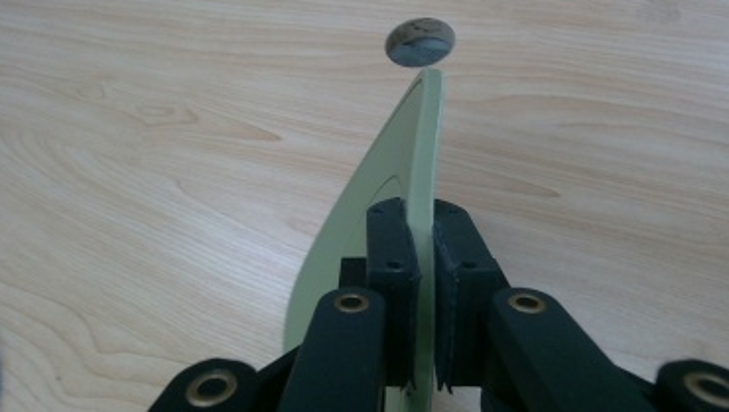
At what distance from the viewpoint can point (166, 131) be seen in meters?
0.32

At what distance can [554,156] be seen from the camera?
9.47 inches

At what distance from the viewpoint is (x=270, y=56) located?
13.00 inches

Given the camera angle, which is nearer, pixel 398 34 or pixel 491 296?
pixel 491 296

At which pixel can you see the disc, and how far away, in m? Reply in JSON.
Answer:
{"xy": [420, 42], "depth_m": 0.326}

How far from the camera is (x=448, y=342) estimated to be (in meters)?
0.08

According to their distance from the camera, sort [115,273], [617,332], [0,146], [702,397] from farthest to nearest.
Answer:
1. [0,146]
2. [115,273]
3. [617,332]
4. [702,397]

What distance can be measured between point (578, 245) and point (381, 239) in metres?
0.17

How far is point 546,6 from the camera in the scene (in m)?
0.29

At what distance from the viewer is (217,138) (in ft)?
0.99

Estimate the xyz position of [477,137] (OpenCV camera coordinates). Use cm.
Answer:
(6.9, -4.2, 25.7)

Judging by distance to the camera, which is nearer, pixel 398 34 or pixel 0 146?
pixel 398 34

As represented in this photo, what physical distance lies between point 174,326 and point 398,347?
202 mm

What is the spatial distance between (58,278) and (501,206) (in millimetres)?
275

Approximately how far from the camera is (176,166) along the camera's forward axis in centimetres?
29.7

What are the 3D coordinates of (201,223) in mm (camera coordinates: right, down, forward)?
(-101, 11, 269)

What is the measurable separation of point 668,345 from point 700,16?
213 millimetres

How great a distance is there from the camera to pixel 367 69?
0.30 metres
